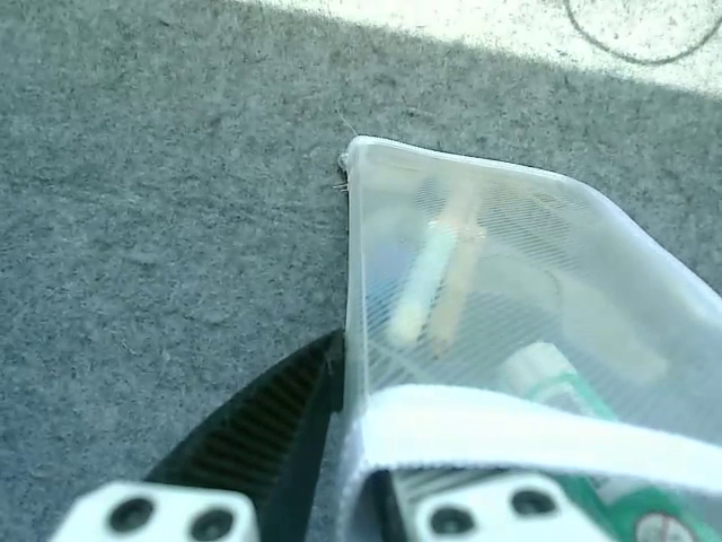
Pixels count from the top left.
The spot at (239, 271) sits 0.27 m from the camera.
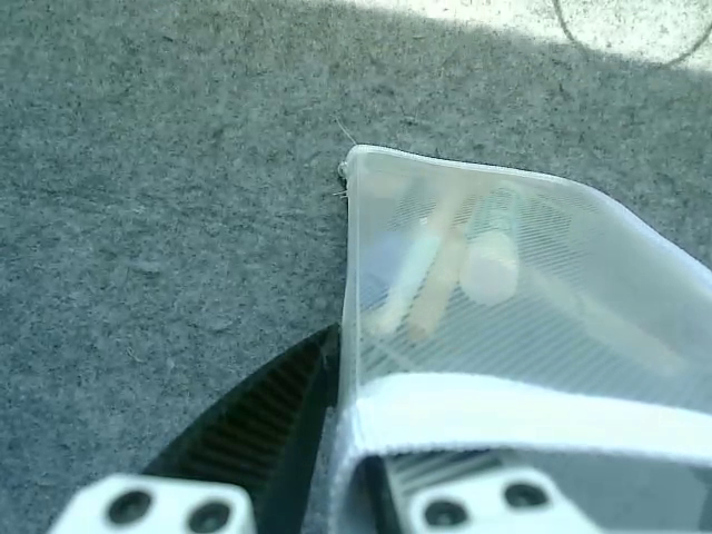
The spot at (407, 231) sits 0.24 m from the camera.
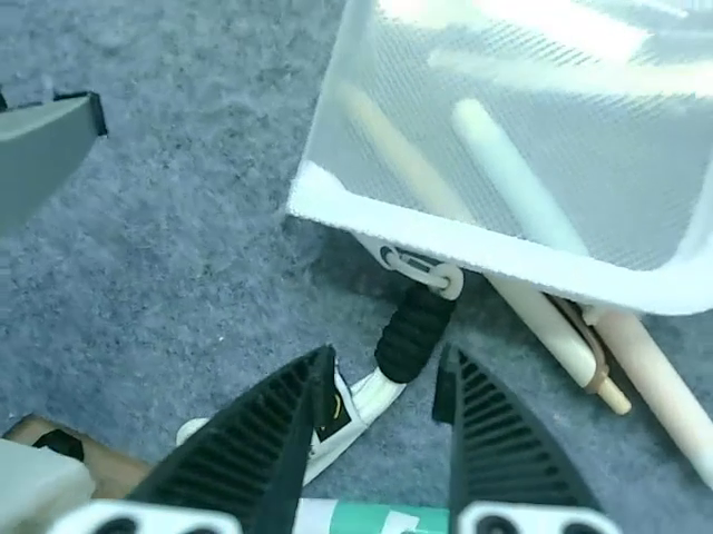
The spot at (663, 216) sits 0.16 m from the camera.
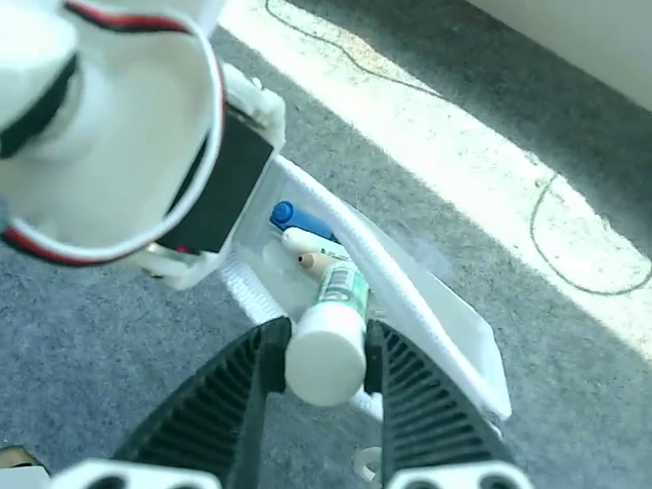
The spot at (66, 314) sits 0.32 m from the camera.
